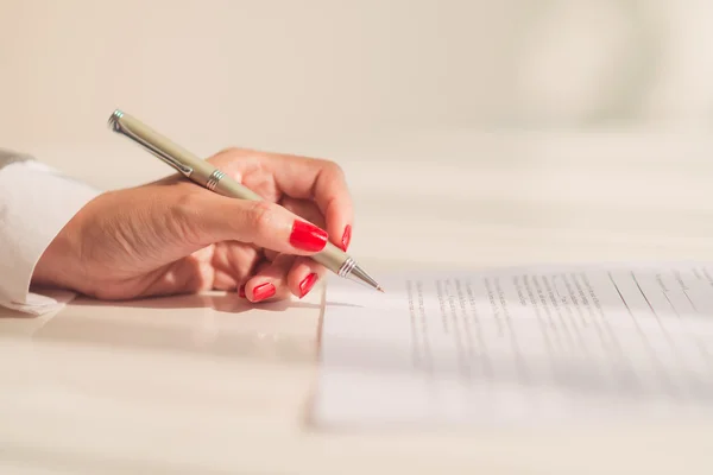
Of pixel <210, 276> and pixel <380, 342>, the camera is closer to pixel <380, 342>.
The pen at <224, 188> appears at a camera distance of 412 millimeters.
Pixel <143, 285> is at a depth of 421 millimeters.
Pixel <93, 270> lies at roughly 413 millimeters from the camera.
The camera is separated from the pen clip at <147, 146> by 415 millimeters.
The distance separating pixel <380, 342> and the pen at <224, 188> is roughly 94 millimeters.
